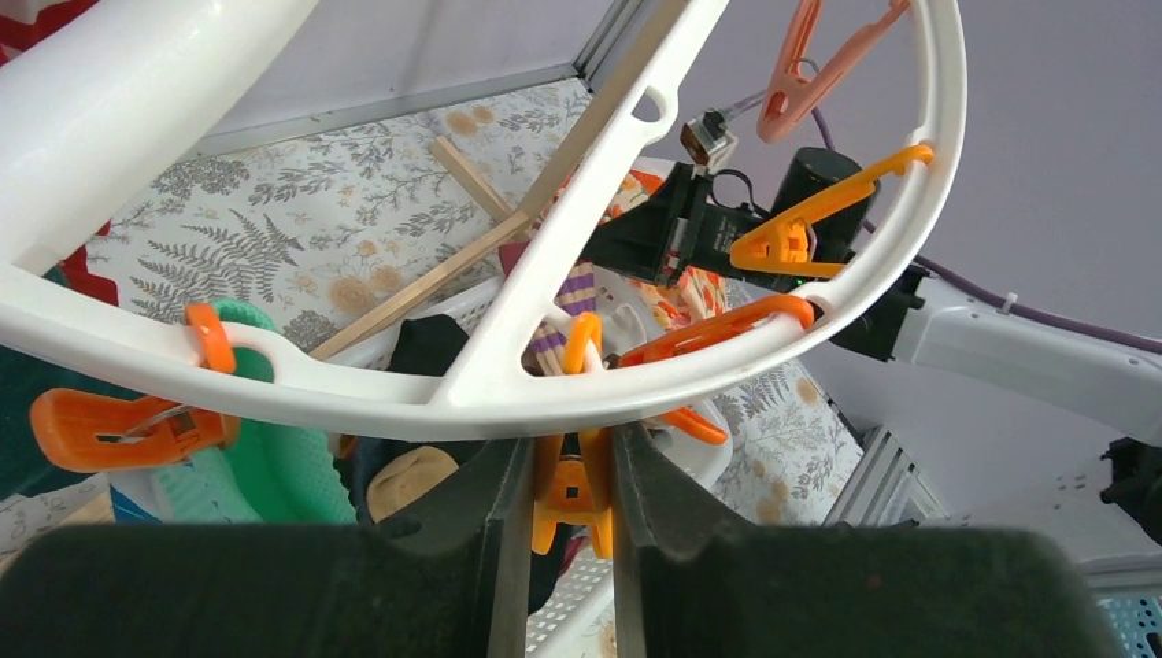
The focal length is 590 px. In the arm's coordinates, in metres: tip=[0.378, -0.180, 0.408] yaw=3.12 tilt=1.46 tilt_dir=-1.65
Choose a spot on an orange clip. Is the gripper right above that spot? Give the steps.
Orange clip: pixel (576, 483)
Spot straight below the gripper: (575, 409)
Gap right in the image ≈ -0.006 m
Gap up in the image ≈ -0.023 m
Image right, in the arm's axes = (cos(yaw), sin(yaw)) = (cos(3.12), sin(3.12)) = (-1.000, 0.022)
Image up, in the arm's axes = (-sin(yaw), cos(yaw)) = (-0.022, -1.000)
Move = gap right * image right + gap up * image up = -0.006 * (-1.000, 0.022) + (-0.023) * (-0.022, -1.000) = (0.007, 0.023) m
Goal = tip + move = (0.378, -0.180) + (0.007, 0.023) = (0.385, -0.157) m
Length of the move = sqrt(0.007^2 + 0.023^2) = 0.024 m
Lined up (within 0.02 m)? 0.024 >= 0.02, so no
